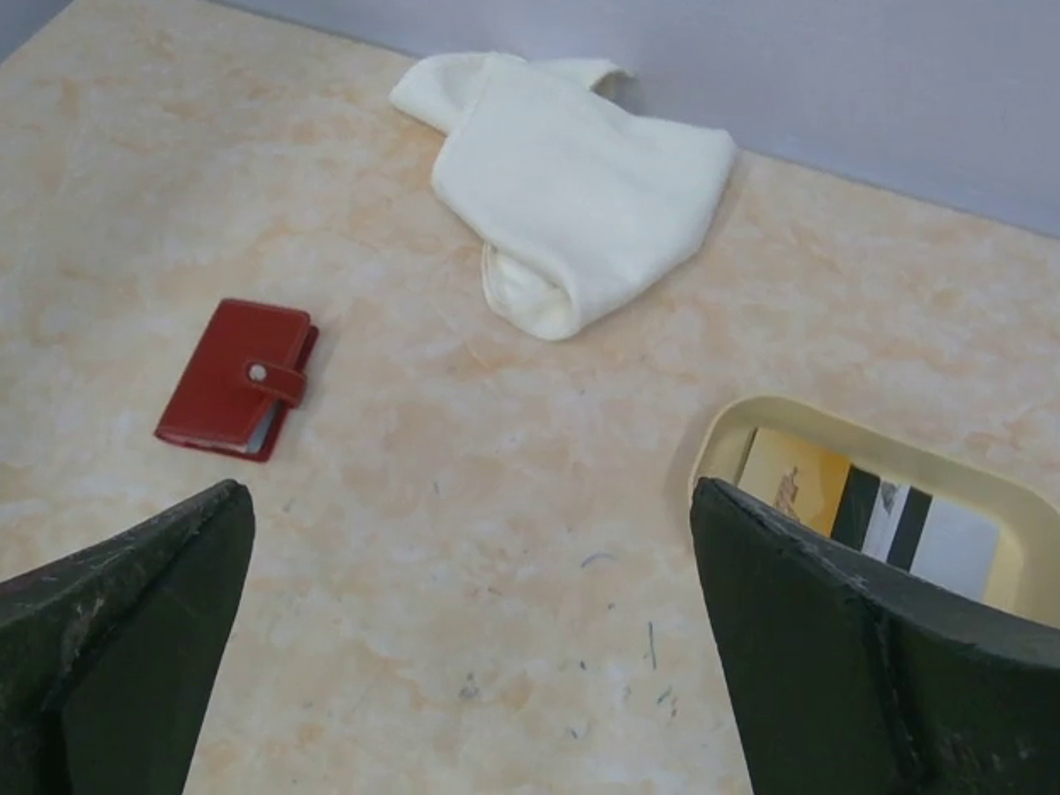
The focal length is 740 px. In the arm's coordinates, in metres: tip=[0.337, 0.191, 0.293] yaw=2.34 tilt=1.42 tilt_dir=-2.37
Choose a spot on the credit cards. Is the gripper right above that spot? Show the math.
Credit cards: pixel (867, 510)
Going straight down, the gripper lands at: (518, 708)
Offset right in the picture ≈ 0.198 m
Offset up in the picture ≈ 0.097 m
Picture right, in the arm's axes = (cos(yaw), sin(yaw)) = (cos(2.34), sin(2.34)) = (-0.696, 0.718)
Picture up, in the arm's axes = (-sin(yaw), cos(yaw)) = (-0.718, -0.696)
Move = offset right * picture right + offset up * picture up = 0.198 * (-0.696, 0.718) + 0.097 * (-0.718, -0.696) = (-0.207, 0.075) m
Goal = tip + move = (0.337, 0.191) + (-0.207, 0.075) = (0.130, 0.266) m
Length of the move = sqrt((-0.207)^2 + 0.075^2) = 0.220 m
Lined up (within 0.02 m)? 0.220 >= 0.02, so no
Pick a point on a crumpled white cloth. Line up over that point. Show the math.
Crumpled white cloth: pixel (568, 184)
Going straight down, the gripper lands at: (518, 708)
Offset right in the picture ≈ 0.045 m
Offset up in the picture ≈ 0.338 m
Picture right, in the arm's axes = (cos(yaw), sin(yaw)) = (cos(2.34), sin(2.34)) = (-0.696, 0.718)
Picture up, in the arm's axes = (-sin(yaw), cos(yaw)) = (-0.718, -0.696)
Move = offset right * picture right + offset up * picture up = 0.045 * (-0.696, 0.718) + 0.338 * (-0.718, -0.696) = (-0.274, -0.203) m
Goal = tip + move = (0.337, 0.191) + (-0.274, -0.203) = (0.063, -0.012) m
Length of the move = sqrt((-0.274)^2 + (-0.203)^2) = 0.341 m
Lined up already (within 0.02 m)? 0.341 >= 0.02, so no
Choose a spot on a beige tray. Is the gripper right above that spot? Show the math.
Beige tray: pixel (719, 444)
Going straight down, the gripper lands at: (518, 708)
Offset right in the picture ≈ 0.124 m
Offset up in the picture ≈ 0.144 m
Picture right, in the arm's axes = (cos(yaw), sin(yaw)) = (cos(2.34), sin(2.34)) = (-0.696, 0.718)
Picture up, in the arm's axes = (-sin(yaw), cos(yaw)) = (-0.718, -0.696)
Move = offset right * picture right + offset up * picture up = 0.124 * (-0.696, 0.718) + 0.144 * (-0.718, -0.696) = (-0.190, -0.011) m
Goal = tip + move = (0.337, 0.191) + (-0.190, -0.011) = (0.147, 0.180) m
Length of the move = sqrt((-0.190)^2 + (-0.011)^2) = 0.190 m
Lined up (within 0.02 m)? 0.190 >= 0.02, so no
